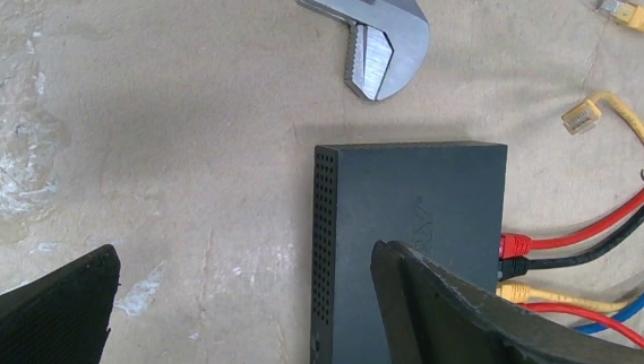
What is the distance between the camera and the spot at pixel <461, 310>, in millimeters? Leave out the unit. 95
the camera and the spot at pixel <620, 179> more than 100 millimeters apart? Yep
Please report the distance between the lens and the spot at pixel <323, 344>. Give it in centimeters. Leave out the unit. 24.6
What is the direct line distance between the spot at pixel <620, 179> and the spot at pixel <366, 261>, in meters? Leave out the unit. 0.210
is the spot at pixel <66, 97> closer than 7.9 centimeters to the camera Nope
